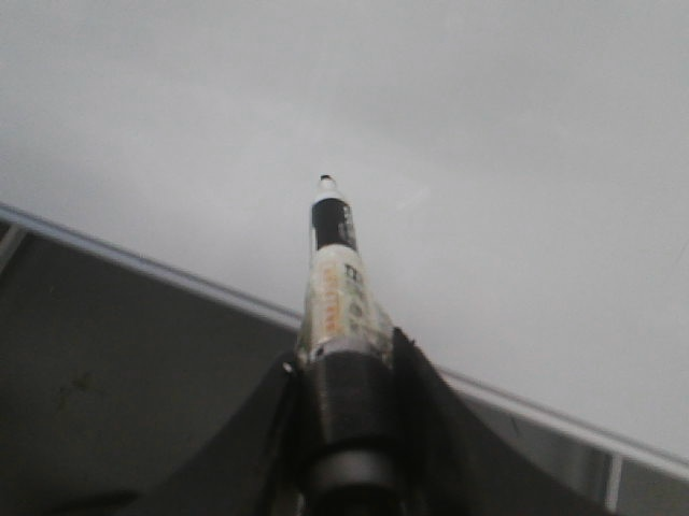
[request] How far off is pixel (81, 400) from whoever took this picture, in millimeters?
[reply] 1060 mm
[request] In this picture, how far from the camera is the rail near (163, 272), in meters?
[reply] 0.435 m
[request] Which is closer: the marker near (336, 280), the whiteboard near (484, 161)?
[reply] the marker
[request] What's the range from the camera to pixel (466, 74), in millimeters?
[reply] 300 mm
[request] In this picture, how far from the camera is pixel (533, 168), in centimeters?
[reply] 30.4 cm
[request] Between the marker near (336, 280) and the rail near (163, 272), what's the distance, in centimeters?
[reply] 33.7 cm
